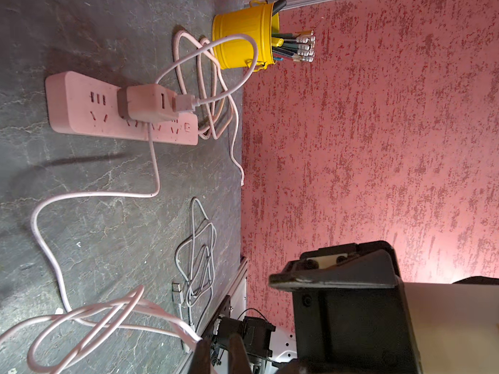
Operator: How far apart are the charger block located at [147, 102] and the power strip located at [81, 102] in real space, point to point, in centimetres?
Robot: 5.3cm.
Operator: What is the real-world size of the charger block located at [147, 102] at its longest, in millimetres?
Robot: 55mm.
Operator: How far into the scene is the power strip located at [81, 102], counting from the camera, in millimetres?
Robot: 202mm.
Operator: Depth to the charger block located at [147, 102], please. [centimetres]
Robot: 22.4cm.
